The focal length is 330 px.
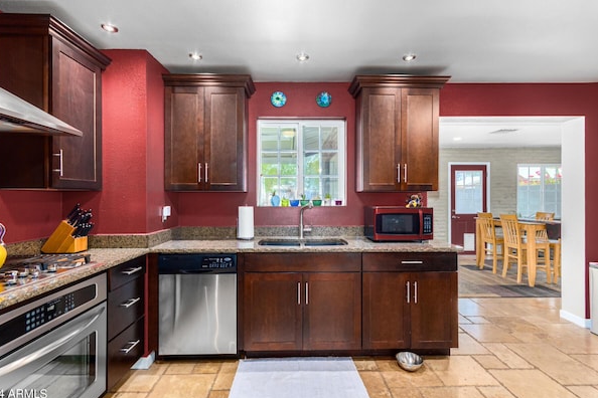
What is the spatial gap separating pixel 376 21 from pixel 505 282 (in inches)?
184

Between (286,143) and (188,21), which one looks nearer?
(188,21)

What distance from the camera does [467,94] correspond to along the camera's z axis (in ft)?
11.2

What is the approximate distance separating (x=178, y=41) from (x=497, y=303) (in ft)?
14.9

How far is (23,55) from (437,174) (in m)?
3.26

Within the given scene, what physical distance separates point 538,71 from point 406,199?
66.4 inches

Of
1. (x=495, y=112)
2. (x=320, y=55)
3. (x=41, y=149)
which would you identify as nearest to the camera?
(x=41, y=149)

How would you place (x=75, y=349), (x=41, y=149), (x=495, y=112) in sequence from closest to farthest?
(x=75, y=349), (x=41, y=149), (x=495, y=112)

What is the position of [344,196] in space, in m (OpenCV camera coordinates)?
(0.48, -0.03, 3.46)

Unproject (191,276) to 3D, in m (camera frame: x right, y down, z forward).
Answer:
(-0.84, 0.61, 2.62)

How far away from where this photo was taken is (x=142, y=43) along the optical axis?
2.60 meters

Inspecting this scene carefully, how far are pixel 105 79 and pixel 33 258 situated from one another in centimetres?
144

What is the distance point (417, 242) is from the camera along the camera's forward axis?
9.78 ft

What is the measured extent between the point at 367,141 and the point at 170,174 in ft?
5.96

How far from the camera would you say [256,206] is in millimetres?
3424

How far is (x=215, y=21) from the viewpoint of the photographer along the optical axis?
2283 millimetres

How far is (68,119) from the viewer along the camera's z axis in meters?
2.24

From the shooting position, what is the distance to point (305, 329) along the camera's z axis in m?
2.67

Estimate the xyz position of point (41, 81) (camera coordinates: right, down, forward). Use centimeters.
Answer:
(-162, -74, 210)

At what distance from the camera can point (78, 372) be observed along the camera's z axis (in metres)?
1.84

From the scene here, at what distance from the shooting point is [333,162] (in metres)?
3.56

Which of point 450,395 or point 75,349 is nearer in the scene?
point 75,349

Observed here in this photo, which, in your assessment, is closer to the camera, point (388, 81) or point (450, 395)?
point (450, 395)
